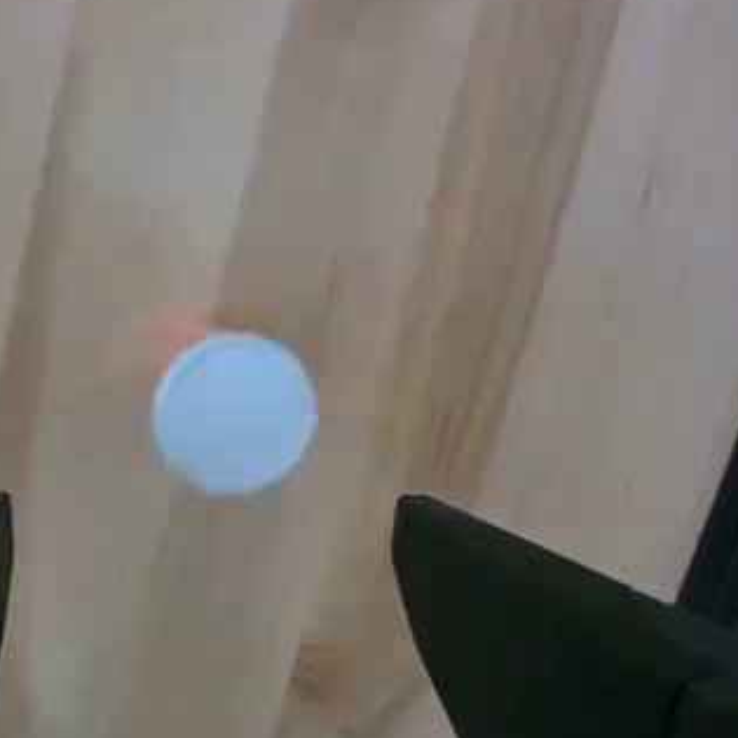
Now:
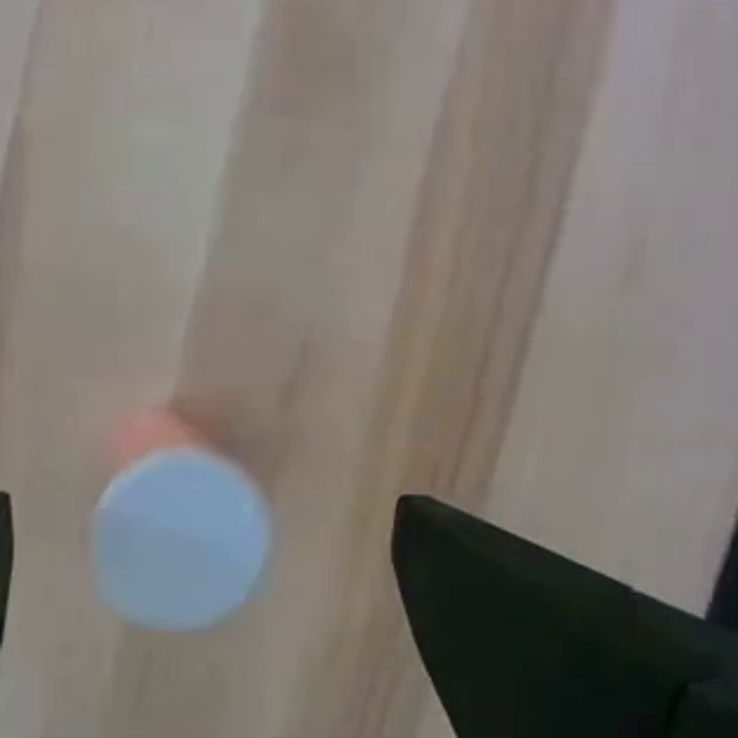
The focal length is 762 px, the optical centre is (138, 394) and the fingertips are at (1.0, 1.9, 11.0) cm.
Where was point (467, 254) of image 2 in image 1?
[493, 178]
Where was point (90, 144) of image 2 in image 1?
[140, 69]
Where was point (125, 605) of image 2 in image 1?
[183, 470]
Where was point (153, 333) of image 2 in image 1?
[197, 249]
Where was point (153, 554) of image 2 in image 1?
[208, 425]
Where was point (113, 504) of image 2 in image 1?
[167, 393]
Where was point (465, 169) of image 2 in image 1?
[493, 96]
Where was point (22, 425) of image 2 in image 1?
[72, 333]
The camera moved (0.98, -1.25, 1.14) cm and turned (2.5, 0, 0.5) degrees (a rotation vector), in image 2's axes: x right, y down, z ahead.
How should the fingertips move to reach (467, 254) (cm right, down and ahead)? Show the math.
Same point in image 1: (493, 178)
Lens distortion: small
Corrected for the turn = (493, 178) rotated by (-2.5, 0, -0.5) degrees = (487, 210)
Disparity in y = 210 - 254 = -44 px
Pixels from centre = 210 - 394 = -184 px
Depth = (focal length · move down - pixels from centre · move ahead) / disparity = (762 · (-1.25) - (-184) · 1.14) / (-44) = (-952.5 - (-209.76)) / (-44) = -742.74 / (-44) = 16.9 cm
Right of the camera = (x - centre x) · depth / focal length = (467 - 138) · 16.9 / 762 = 7.3 cm
Down from the camera = (y - centre y) · depth / focal length = (254 - 394) · 16.9 / 762 = -3.1 cm
From the fingertips = (right, down, depth) - fingertips = (7.3, -3.1, 16.9) - (1.0, 1.9, 11.0) = (6.3, -5.0, 5.9) cm
Would the fingertips close on that exact spot? no
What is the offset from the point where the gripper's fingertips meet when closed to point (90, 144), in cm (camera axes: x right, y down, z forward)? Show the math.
Same point in image 1: (140, 69)
Lens distortion: small
Corrected for the turn = (140, 69) rotated by (-2.5, 0, -0.5) degrees = (137, 108)
Disparity in x = 137 - 90 = 47 px
Pixels from centre = 137 - 138 = -1 px
Depth = (focal length · move right - pixels from centre · move ahead) / disparity = (762 · 0.98 - (-1) · 1.14) / 47 = (746.76 - (-1.14)) / 47 = 747.9 / 47 = 15.9 cm
Right of the camera = (x - centre x) · depth / focal length = (90 - 138) · 15.9 / 762 = -1.0 cm
Down from the camera = (y - centre y) · depth / focal length = (144 - 394) · 15.9 / 762 = -5.2 cm
From the fingertips = (right, down, depth) - fingertips = (-1.0, -5.2, 15.9) - (1.0, 1.9, 11.0) = (-2.0, -7.1, 4.9) cm
Would the fingertips close on that exact spot? no
